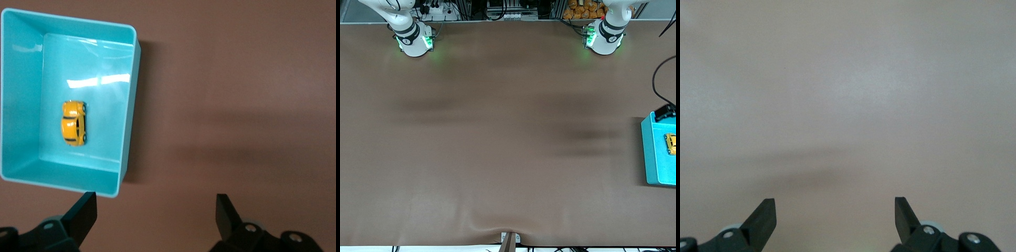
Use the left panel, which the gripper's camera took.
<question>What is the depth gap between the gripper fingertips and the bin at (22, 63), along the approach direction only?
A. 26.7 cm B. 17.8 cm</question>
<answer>A. 26.7 cm</answer>
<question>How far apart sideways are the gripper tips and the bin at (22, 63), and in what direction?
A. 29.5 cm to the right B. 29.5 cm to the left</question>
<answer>B. 29.5 cm to the left</answer>
